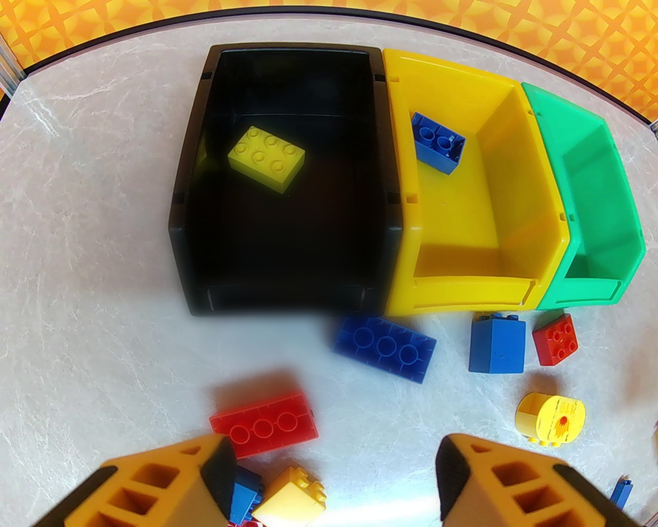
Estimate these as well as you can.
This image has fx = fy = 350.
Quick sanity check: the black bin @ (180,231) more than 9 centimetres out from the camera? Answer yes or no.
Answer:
Yes.
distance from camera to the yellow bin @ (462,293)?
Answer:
The camera is 20.8 centimetres from the yellow bin @ (462,293).
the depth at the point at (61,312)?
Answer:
That's 21.8 centimetres.
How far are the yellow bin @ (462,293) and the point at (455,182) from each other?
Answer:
Roughly 10.9 centimetres.
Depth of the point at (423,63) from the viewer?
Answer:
Roughly 20.3 centimetres.
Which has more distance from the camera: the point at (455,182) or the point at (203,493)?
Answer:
My answer is the point at (455,182).
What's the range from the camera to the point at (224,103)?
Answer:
22.0 centimetres or so.
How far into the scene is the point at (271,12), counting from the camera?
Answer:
Looks like 31.9 centimetres.
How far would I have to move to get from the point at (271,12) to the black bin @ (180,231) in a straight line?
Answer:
It comes to 33.6 centimetres.
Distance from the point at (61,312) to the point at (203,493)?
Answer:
About 24.9 centimetres.
